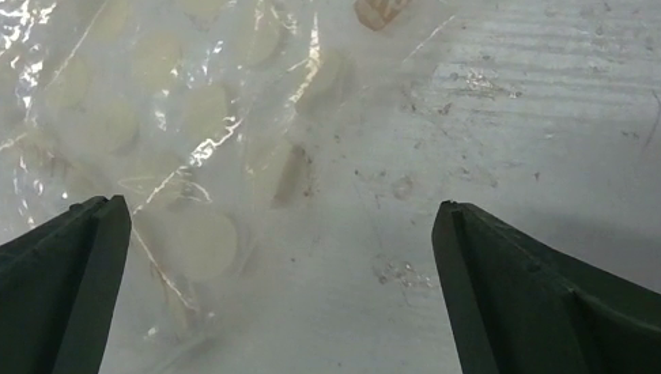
Question: Which object, the spot at column 532, row 249 or the spot at column 512, row 15, has more distance to the camera?
A) the spot at column 512, row 15
B) the spot at column 532, row 249
Answer: A) the spot at column 512, row 15

Question: what depth is the spot at column 554, row 165 at
A) 39.1cm
B) 5.3cm
C) 10.3cm
D) 20.1cm
Answer: D) 20.1cm

Question: How far does the spot at column 34, row 332 lie from the point of view of this shot?
A) 5.4cm
B) 1.7cm
C) 9.7cm
D) 3.0cm
Answer: C) 9.7cm

Question: nearer the camera? the spot at column 263, row 4 or the spot at column 30, row 19
A) the spot at column 263, row 4
B) the spot at column 30, row 19
Answer: A) the spot at column 263, row 4

Question: How far is the spot at column 30, row 19 away from the spot at column 512, row 15?
A) 24.4cm
B) 11.8cm
C) 17.0cm
Answer: A) 24.4cm

Question: Give me the range from the camera to the spot at column 142, row 357.
A) 18.4cm
B) 12.0cm
C) 28.5cm
Answer: C) 28.5cm

Question: dist the spot at column 532, row 249 to the spot at column 142, row 357?
A) 41.0cm
B) 22.7cm
C) 73.9cm
D) 12.6cm
Answer: B) 22.7cm

